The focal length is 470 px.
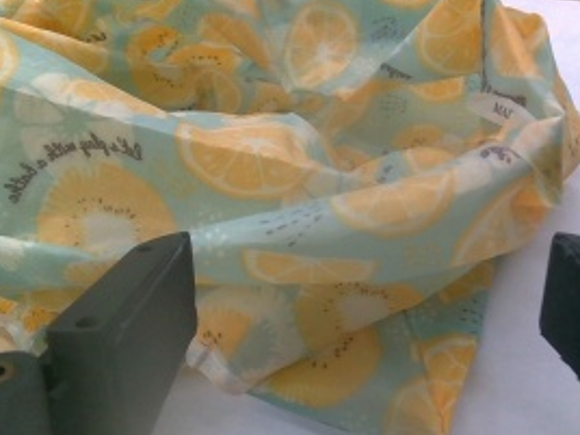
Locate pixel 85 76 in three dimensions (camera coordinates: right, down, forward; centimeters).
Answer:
(-7.5, -5.2, 18.1)

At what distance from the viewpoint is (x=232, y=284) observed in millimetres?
151

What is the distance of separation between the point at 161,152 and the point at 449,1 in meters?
0.147

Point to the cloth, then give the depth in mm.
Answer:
[280, 187], 162 mm

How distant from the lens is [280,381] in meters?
0.172

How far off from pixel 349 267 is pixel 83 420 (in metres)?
0.093

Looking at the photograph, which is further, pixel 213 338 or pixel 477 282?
pixel 477 282

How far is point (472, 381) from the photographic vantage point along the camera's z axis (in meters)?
0.174

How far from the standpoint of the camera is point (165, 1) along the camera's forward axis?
0.880ft

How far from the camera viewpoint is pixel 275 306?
0.520ft

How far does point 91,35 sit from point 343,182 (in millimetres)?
182

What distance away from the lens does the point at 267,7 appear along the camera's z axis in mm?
291

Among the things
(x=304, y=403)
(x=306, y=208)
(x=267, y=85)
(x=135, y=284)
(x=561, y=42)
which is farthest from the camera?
(x=561, y=42)

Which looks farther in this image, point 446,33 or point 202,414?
point 446,33

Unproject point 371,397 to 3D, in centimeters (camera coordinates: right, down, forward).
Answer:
(2.9, 6.4, 16.3)

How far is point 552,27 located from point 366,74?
23.5 centimetres

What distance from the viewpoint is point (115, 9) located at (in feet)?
0.866

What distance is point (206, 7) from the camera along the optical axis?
0.275 m
